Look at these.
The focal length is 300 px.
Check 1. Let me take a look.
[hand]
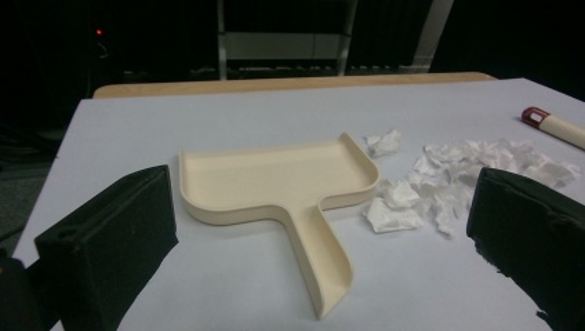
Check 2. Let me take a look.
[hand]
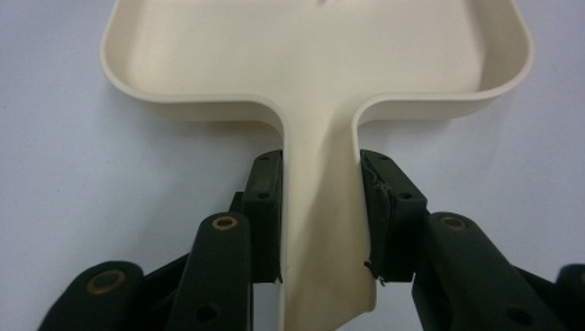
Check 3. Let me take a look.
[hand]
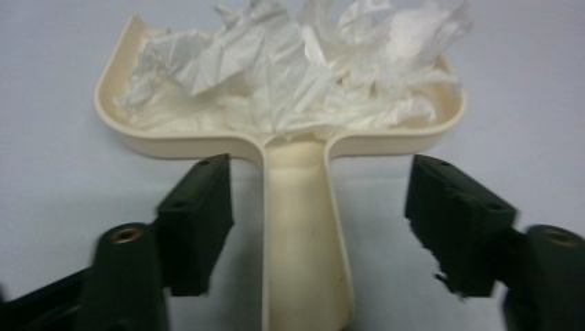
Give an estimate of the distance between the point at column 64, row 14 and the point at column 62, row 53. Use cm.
4.4
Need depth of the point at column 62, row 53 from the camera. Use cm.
18.0
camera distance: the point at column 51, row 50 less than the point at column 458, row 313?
No
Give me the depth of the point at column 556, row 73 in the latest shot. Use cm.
19.1
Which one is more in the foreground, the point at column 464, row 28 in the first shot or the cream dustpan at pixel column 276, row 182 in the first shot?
cream dustpan at pixel column 276, row 182 in the first shot
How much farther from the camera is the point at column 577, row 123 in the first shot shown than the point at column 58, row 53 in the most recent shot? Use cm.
27.8
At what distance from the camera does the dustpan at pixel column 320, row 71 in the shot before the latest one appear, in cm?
13.6
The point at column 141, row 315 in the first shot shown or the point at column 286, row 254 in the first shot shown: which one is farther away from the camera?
point at column 286, row 254 in the first shot shown
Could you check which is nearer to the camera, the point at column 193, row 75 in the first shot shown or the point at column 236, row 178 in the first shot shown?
point at column 236, row 178 in the first shot shown
